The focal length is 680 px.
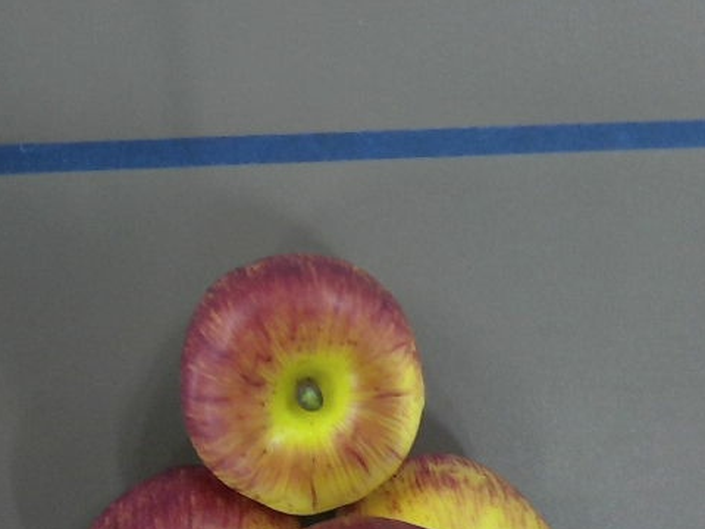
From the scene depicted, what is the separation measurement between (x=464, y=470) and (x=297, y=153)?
0.111 meters

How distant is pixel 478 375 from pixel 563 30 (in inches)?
4.74

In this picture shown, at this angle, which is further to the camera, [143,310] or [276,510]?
[143,310]

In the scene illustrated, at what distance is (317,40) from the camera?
0.224 meters

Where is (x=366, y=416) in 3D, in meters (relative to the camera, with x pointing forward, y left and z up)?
(0.171, -0.003, -0.038)

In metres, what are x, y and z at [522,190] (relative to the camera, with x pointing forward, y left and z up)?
(0.235, -0.057, 0.025)

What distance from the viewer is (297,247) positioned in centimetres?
22.6

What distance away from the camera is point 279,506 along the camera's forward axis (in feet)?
0.564

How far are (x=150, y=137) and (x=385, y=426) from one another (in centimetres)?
12.0

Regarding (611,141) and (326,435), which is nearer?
(326,435)

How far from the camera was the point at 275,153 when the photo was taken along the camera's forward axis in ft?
0.734

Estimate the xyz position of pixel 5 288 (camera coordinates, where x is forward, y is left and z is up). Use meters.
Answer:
(0.216, 0.112, -0.008)

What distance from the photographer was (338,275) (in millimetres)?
175

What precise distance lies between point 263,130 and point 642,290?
0.464 feet

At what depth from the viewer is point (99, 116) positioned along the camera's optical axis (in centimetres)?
21.7

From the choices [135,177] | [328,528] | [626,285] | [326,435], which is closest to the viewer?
[328,528]

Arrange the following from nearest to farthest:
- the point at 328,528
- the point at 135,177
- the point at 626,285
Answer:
the point at 328,528
the point at 135,177
the point at 626,285

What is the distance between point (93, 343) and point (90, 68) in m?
0.089

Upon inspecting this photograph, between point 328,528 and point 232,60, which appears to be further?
point 232,60

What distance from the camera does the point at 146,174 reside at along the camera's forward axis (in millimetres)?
220

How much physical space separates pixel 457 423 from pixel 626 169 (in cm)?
10.5

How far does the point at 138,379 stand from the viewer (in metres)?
0.222

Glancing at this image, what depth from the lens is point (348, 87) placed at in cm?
22.6
